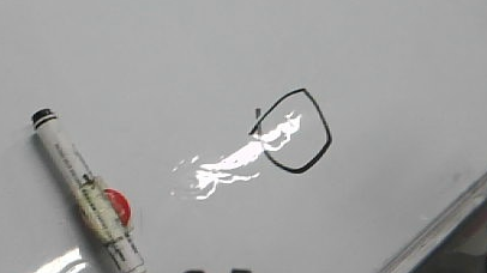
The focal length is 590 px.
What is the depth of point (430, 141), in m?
0.538
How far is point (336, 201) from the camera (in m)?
0.462
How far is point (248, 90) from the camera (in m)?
0.458
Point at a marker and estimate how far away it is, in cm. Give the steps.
Pixel: (102, 217)
Edge pixels: (34, 113), (146, 268)
Size in pixels = √((146 − 34)² + (268 − 113)²) = 191 px
Physical size ≈ 11.5 cm
Depth = focal length × physical size / size in pixels = 590 × 11.5 / 191 = 35.5 cm
